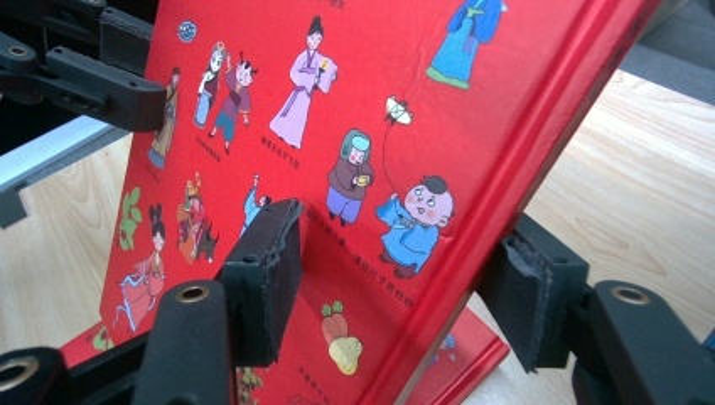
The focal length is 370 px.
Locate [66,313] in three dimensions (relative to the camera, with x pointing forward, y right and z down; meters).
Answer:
(0.262, -0.209, 0.079)

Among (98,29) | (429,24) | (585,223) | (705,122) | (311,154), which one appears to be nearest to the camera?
(429,24)

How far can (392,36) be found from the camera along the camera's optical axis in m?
0.08

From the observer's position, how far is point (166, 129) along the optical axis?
0.529ft

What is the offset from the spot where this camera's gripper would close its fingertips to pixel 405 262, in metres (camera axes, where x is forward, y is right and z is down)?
(-0.032, 0.002, 0.005)

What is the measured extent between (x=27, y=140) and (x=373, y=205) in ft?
5.27

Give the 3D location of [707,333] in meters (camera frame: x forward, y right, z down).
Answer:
(0.216, 0.209, 0.077)

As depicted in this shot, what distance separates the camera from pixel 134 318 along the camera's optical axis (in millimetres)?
189

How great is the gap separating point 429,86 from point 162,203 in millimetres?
137

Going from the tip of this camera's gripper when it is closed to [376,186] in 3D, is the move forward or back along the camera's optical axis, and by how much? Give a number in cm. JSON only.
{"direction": "back", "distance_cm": 2.8}

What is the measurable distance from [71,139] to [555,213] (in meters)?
1.57

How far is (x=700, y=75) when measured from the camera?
47.42 inches

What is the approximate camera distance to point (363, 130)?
8.7 centimetres

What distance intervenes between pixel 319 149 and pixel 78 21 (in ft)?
0.53

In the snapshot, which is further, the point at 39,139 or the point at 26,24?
the point at 39,139

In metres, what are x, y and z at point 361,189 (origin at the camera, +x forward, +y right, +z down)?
(0.087, 0.001, -0.003)

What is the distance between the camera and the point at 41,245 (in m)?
0.30

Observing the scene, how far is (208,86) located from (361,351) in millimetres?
107

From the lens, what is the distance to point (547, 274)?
2.58 inches

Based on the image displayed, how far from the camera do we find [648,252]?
24.8 centimetres

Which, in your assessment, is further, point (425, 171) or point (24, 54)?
point (24, 54)

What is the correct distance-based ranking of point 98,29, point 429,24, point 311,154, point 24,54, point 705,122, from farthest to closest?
point 705,122 → point 98,29 → point 24,54 → point 311,154 → point 429,24

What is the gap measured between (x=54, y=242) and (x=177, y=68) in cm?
24.6

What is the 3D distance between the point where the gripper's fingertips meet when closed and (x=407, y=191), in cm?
3.4

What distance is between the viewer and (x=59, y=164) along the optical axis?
1.30m

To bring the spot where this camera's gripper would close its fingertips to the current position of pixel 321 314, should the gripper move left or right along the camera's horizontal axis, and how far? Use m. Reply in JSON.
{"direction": "left", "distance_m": 0.018}

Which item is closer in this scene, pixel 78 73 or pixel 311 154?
pixel 311 154
